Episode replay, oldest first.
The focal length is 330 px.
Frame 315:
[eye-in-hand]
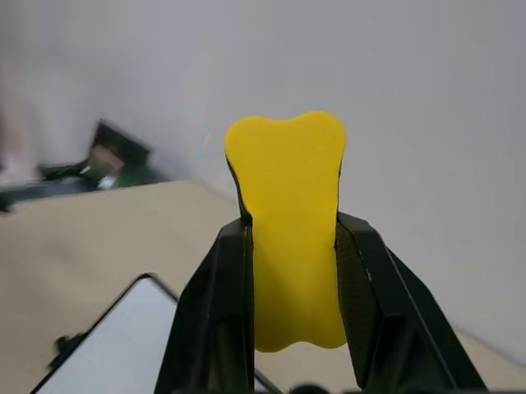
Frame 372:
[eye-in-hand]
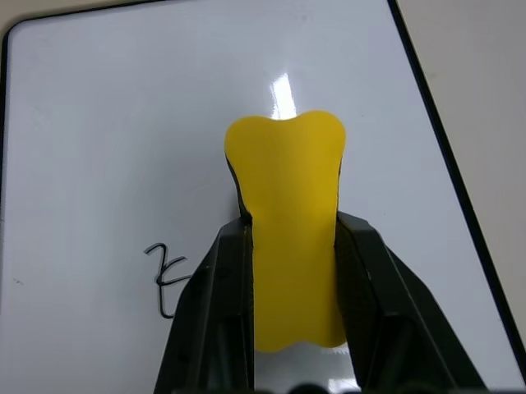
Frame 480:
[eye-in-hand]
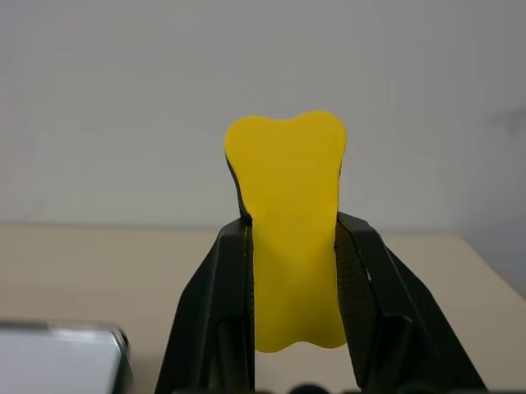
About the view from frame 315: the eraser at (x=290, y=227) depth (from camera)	0.091 metres
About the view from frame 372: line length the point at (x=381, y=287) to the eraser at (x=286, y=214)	0.033 metres
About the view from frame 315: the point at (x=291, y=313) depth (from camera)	0.089 metres
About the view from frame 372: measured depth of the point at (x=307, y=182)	0.092 metres
